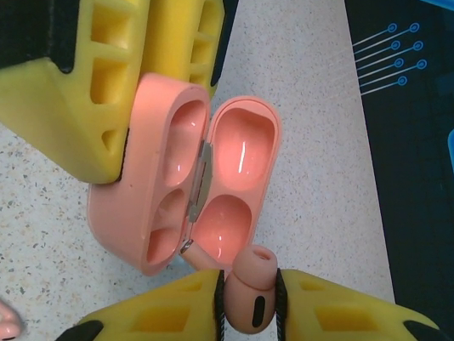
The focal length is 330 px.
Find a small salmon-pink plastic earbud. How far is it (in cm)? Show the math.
Pixel: (249, 287)
Endpoints: (247, 332), (252, 245)
Size in pixels = √((252 − 247)² + (332 − 245)²) = 87 px
Real size ≈ 2.2 cm
Depth = focal length × real size / size in pixels = 330 × 2.2 / 87 = 8.3 cm
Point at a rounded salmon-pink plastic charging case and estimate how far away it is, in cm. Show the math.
Pixel: (193, 182)
Endpoints: (154, 273), (206, 91)
Size in pixels = √((206 − 154)² + (273 − 91)²) = 189 px
Real size ≈ 5.8 cm
Depth = focal length × real size / size in pixels = 330 × 5.8 / 189 = 10.1 cm
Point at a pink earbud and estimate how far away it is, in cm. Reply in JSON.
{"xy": [8, 329], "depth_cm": 23.6}
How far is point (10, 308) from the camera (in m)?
0.247
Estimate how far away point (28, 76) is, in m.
0.067
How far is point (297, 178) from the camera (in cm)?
50.7
